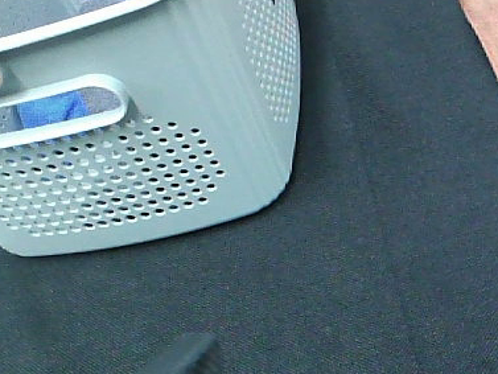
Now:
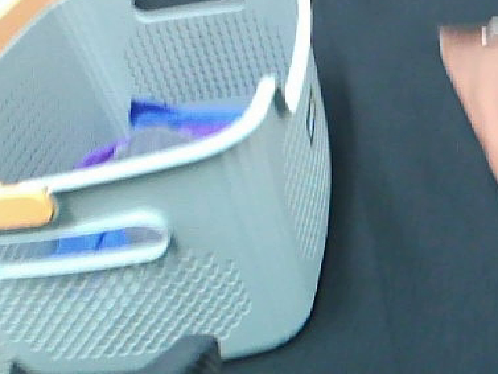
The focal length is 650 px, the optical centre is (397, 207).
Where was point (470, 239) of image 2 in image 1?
[449, 94]
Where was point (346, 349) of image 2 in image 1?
[328, 210]
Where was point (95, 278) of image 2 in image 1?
[57, 147]
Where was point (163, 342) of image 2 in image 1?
[142, 212]
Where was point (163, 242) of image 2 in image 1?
[120, 104]
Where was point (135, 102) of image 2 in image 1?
out of view
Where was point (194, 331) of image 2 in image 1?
[172, 197]
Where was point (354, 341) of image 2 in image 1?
[336, 202]
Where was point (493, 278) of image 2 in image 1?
[473, 130]
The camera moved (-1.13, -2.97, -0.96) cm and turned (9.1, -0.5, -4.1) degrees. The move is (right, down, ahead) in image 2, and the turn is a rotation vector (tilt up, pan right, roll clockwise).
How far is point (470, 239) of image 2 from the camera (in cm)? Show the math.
Match in image 1: (449, 94)
Lens distortion: small
With the camera's turn undone = (449, 94) rotated by (-9.1, 0.5, 4.1) degrees = (458, 202)
Disparity in y = 202 − 239 = -37 px
Pixels from centre = 202 − 207 = -5 px
Depth = (focal length × move down − pixels from centre × move ahead) / disparity = (650 × (-2.97) − (-5) × (-0.96)) / (-37) = (-1930.5 − 4.8) / (-37) = -1935.3 / (-37) = 52.3 cm
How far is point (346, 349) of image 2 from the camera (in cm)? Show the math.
Match in image 1: (328, 210)
Lens distortion: small
With the camera's turn undone = (328, 210) rotated by (-9.1, 0.5, 4.1) degrees = (329, 309)
Disparity in y = 309 − 349 = -40 px
Pixels from centre = 309 − 207 = 102 px
Depth = (focal length × move down − pixels from centre × move ahead) / disparity = (650 × (-2.97) − 102 × (-0.96)) / (-40) = (-1930.5 − (-97.92)) / (-40) = -1832.58 / (-40) = 45.8 cm
